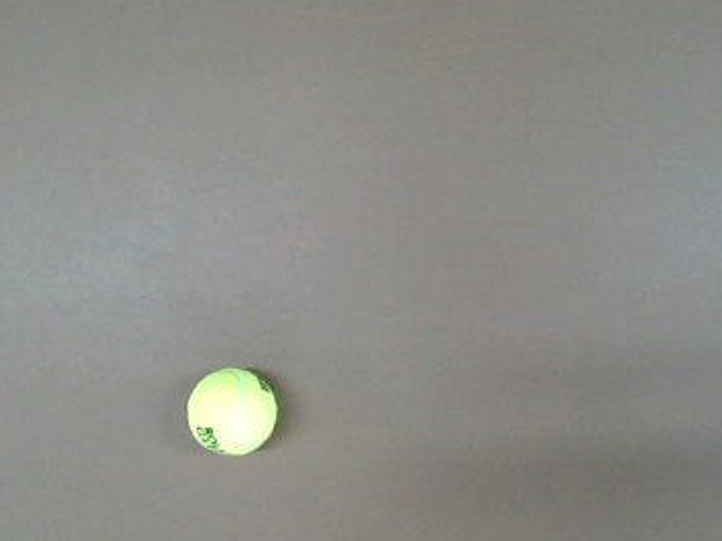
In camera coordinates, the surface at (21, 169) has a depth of 64.9 cm.
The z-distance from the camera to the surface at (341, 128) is 64.8 cm.
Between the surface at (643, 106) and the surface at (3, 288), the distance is 54.2 cm.
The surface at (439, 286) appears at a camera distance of 64.2 cm.
